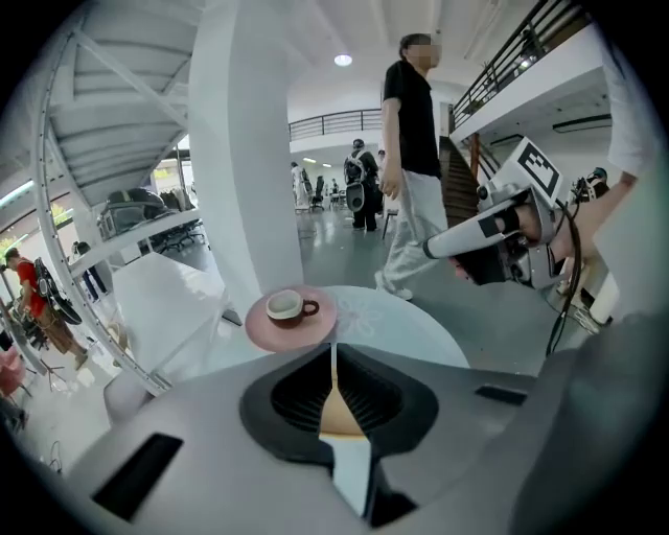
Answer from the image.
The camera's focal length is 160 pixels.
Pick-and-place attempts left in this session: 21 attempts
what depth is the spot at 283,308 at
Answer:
0.386 m.
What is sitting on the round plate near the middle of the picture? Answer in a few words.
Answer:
A brown and white cup
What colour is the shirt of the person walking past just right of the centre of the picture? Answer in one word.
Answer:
Black
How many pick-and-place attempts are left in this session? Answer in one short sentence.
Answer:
There are 21 attempts left in this session.
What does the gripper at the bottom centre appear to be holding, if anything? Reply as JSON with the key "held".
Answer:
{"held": "a thin utensil-like object with tan and white parts"}
